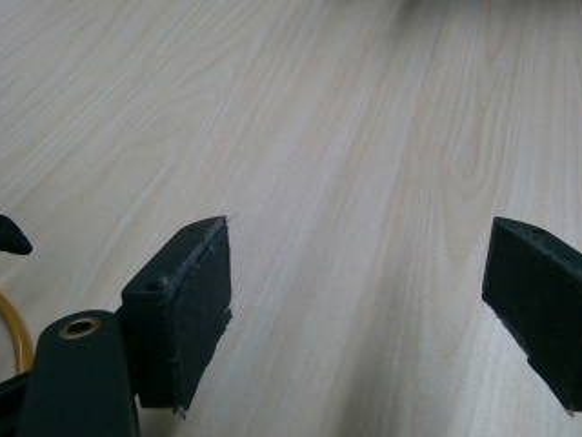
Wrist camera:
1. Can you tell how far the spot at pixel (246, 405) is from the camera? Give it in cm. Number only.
14.5
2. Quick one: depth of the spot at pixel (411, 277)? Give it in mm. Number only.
167
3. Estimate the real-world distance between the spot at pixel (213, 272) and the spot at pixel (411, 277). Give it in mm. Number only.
105
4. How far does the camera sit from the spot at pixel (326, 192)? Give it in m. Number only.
0.200
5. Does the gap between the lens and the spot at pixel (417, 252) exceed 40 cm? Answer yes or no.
no
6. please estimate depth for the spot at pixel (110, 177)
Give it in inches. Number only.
8.7
